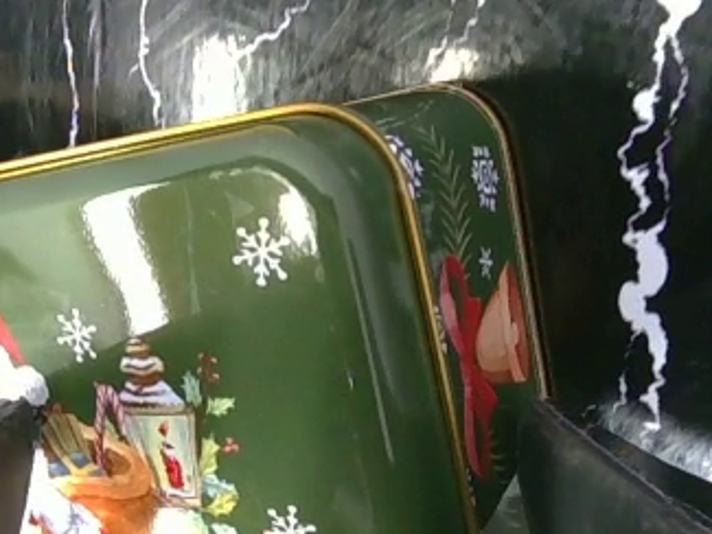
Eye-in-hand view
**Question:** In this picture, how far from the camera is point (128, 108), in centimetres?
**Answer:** 20.2 cm

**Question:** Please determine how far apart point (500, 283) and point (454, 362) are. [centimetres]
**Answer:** 2.4 cm

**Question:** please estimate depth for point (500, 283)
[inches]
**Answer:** 5.7 in

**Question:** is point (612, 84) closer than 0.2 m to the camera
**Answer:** yes

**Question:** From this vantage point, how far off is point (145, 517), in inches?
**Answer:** 5.4 in

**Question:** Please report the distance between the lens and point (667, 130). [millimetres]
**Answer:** 147 mm

